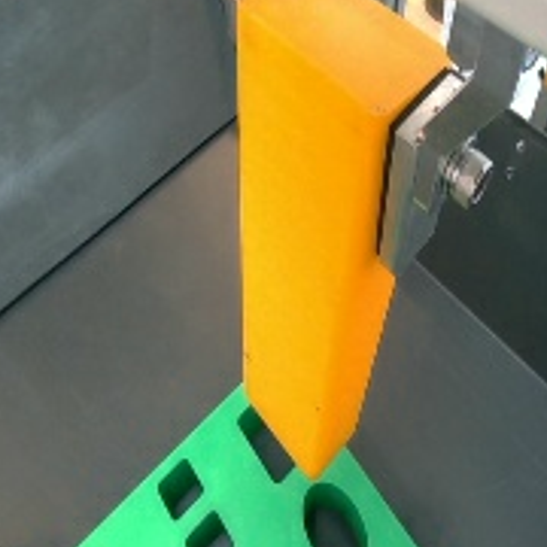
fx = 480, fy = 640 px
Between the spot at column 323, row 22 and the spot at column 299, row 357, which is nearer the lens?
Pretty sure it's the spot at column 323, row 22.

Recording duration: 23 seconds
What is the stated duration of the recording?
The stated duration of the recording is 23 seconds.

How far back from the lens is the spot at column 138, row 363?
It's about 46.4 centimeters away.

What's nearer the camera in this picture, the spot at column 426, row 208 or the spot at column 47, row 241?
The spot at column 426, row 208, it seems.

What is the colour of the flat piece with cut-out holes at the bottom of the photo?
The flat piece with cut-out holes is green.

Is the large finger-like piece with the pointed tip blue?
No, it is not blue.

Depth check: which is nearer the camera, the spot at column 308, row 250 or the spot at column 442, row 335?
The spot at column 308, row 250.

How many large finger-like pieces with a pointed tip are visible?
One.

